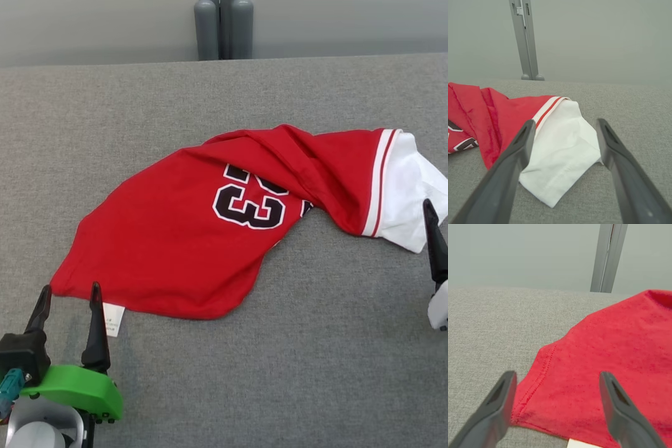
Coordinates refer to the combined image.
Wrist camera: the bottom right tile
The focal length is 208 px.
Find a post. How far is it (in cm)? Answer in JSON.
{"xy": [606, 258], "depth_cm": 63.0}
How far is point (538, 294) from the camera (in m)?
0.36
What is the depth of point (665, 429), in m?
0.15
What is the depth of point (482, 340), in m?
0.24
